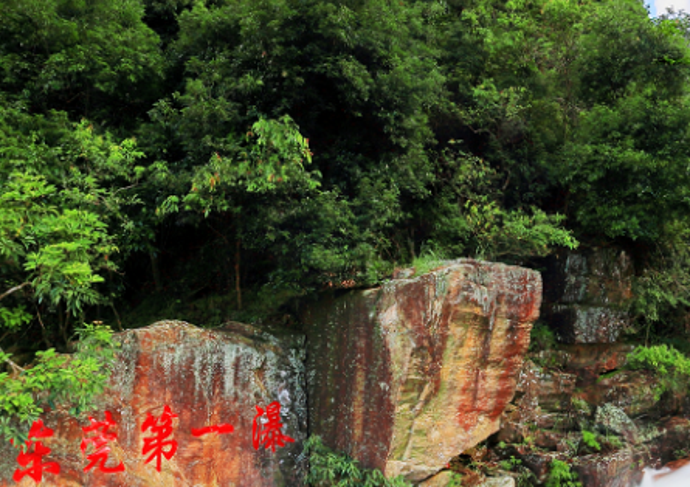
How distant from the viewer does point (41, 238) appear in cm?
720

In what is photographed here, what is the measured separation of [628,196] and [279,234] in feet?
17.0

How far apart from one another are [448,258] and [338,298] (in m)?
1.48

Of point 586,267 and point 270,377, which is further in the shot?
point 586,267

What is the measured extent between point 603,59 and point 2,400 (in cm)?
871

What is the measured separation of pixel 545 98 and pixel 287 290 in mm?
4964

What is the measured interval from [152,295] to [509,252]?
15.3ft

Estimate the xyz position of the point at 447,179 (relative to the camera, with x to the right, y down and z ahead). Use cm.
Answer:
(146, -87, 919)

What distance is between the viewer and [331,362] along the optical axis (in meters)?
7.80

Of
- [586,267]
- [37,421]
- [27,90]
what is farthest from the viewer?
[586,267]

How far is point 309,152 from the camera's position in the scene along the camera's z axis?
25.1 feet

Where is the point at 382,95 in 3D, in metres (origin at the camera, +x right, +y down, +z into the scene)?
(0.53, -1.73, 8.33)

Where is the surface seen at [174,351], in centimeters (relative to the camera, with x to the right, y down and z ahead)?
(-167, 115, 731)

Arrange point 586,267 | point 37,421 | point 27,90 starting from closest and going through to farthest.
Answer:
1. point 37,421
2. point 27,90
3. point 586,267

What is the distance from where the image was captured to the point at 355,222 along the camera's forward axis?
7874 mm

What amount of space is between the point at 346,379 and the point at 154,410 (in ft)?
6.49

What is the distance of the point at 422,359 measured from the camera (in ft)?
24.3

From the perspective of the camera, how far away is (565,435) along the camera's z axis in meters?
8.26

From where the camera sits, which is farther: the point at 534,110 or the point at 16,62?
the point at 534,110

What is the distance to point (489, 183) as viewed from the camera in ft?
30.4

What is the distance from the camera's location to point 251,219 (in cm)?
791

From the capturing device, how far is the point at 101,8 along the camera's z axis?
9.00 meters

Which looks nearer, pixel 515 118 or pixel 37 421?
pixel 37 421
